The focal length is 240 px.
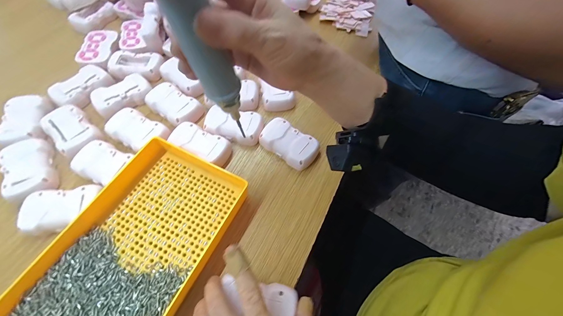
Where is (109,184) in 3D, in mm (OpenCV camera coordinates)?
(-217, 33, 304)

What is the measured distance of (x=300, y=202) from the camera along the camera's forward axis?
1.068 feet

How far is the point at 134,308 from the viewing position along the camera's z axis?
0.784ft

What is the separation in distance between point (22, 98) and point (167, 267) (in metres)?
0.363

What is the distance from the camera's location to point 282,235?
30.3 centimetres

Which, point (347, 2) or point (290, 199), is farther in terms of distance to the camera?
point (347, 2)

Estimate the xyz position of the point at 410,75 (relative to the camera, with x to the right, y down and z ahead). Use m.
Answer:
(0.213, -0.136, 0.396)

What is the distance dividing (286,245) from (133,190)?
0.688 feet

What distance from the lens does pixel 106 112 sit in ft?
1.222

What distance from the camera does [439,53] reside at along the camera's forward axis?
34.2 cm

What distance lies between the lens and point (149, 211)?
29.9 centimetres

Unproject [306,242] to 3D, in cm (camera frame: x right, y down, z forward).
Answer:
(3.2, 10.6, 30.1)

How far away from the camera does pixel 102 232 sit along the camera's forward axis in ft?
0.923

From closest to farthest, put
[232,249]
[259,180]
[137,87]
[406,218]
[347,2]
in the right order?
[232,249] < [259,180] < [137,87] < [347,2] < [406,218]

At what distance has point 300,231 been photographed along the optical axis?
30.7 cm

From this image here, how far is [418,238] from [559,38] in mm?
1125

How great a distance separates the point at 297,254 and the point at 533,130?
0.277m

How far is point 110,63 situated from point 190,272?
0.384 metres

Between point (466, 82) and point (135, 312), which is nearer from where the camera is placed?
point (135, 312)

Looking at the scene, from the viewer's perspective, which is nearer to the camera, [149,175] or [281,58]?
[281,58]

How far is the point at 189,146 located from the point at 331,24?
16.94 inches

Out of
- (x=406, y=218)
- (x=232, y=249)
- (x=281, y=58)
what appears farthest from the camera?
(x=406, y=218)

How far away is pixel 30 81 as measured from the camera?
43.8 centimetres
